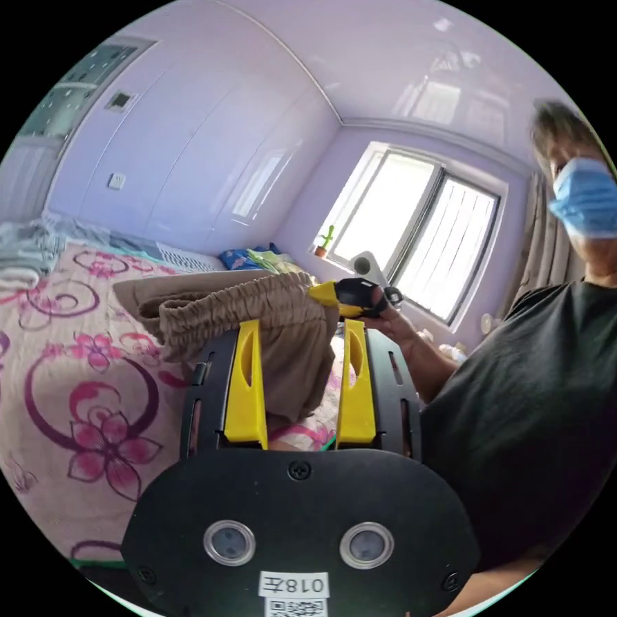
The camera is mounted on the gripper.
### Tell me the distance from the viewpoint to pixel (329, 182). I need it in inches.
80.6 inches

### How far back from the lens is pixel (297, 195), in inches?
86.9 inches

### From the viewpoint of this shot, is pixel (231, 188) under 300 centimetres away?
Yep

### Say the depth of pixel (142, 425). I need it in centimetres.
19.8 centimetres

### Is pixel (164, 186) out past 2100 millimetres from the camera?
Nope

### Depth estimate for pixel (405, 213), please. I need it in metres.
1.711 metres

